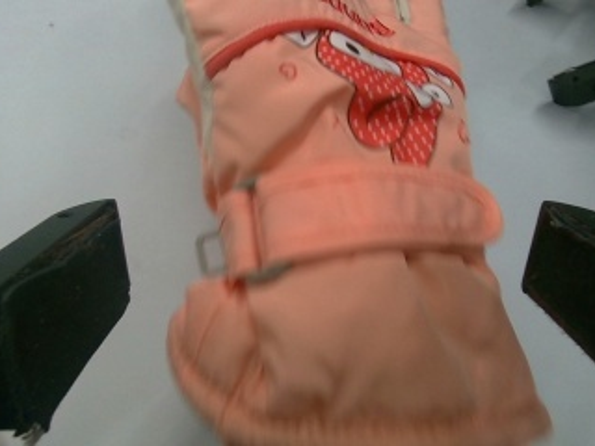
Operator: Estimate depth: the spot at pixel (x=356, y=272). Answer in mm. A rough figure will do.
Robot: 88 millimetres, roughly.
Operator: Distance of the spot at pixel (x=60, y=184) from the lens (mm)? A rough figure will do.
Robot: Its depth is about 187 millimetres.
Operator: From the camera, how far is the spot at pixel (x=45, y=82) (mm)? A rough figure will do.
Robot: Depth: 205 millimetres.
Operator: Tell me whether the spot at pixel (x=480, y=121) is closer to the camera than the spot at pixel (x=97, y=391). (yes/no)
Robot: No.
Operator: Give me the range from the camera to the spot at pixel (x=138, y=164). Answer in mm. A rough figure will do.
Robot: About 193 millimetres from the camera.
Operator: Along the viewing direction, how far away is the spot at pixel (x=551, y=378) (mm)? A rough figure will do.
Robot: I'd say 172 millimetres.
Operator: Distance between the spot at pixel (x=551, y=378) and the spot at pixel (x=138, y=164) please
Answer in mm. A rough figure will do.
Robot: roughly 209 millimetres
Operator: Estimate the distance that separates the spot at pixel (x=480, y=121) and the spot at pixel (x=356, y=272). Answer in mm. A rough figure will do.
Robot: Around 164 millimetres.
